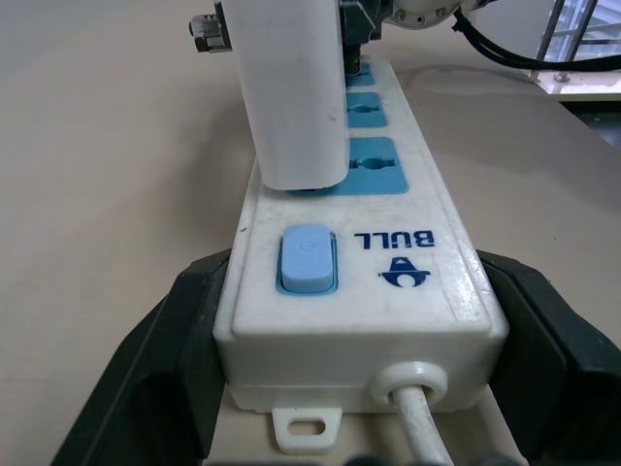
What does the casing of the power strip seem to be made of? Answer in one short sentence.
It seems to be made of hard plastic.

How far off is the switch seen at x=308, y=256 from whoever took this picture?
7.9 centimeters

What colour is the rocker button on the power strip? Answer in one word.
Blue

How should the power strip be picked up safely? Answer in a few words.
Grip its casing, not the cord.

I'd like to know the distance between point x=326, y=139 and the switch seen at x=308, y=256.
2.9 centimeters

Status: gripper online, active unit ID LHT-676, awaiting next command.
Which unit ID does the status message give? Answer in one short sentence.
The active unit ID is LHT-676.

